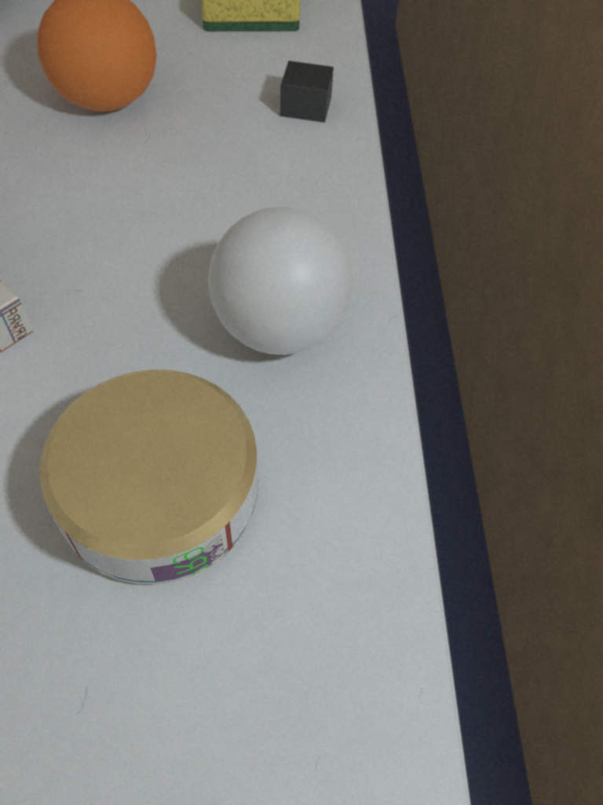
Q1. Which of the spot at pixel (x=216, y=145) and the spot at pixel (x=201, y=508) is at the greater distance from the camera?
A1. The spot at pixel (x=216, y=145).

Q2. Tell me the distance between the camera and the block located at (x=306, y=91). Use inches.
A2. About 17.6 inches.

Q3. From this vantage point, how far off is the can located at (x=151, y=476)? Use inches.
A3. About 11.5 inches.

